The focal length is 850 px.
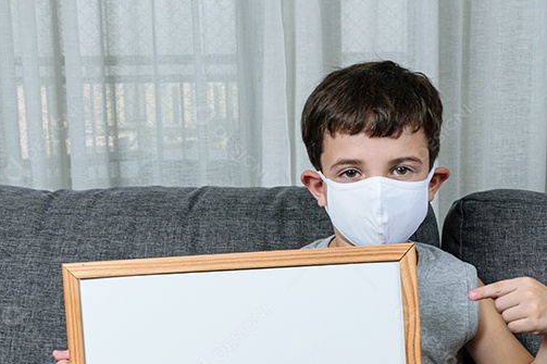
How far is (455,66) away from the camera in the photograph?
1818 mm

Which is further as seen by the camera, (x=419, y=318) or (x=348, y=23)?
(x=348, y=23)

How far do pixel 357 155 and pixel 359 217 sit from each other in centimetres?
8

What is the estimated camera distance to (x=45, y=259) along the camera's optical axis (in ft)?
4.32

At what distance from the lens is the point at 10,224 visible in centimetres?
136

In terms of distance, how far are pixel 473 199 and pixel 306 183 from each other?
1.00 feet

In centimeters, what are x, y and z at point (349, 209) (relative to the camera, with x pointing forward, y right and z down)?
(113, 10, 4)

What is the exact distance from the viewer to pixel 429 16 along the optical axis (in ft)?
5.77

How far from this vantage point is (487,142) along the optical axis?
1.80 m

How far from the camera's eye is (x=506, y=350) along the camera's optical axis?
1.15m

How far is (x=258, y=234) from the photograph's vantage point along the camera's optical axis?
1.32 metres

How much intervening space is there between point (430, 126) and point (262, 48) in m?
0.74

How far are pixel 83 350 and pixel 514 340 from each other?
23.5 inches

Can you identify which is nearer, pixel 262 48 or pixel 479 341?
pixel 479 341

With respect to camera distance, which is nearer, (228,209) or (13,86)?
(228,209)

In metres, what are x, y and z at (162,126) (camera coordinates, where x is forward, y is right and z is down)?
(1.88, -0.24, -0.12)

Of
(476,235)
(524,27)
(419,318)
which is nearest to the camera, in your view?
(419,318)

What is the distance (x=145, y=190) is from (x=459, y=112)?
2.46 feet

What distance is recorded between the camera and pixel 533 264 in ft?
4.05

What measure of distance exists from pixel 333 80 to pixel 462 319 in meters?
0.39

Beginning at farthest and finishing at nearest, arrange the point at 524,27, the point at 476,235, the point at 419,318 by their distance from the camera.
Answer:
the point at 524,27 → the point at 476,235 → the point at 419,318

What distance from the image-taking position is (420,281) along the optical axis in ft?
3.92

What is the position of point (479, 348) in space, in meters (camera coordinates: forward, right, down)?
(1.17, 0.29, 0.23)
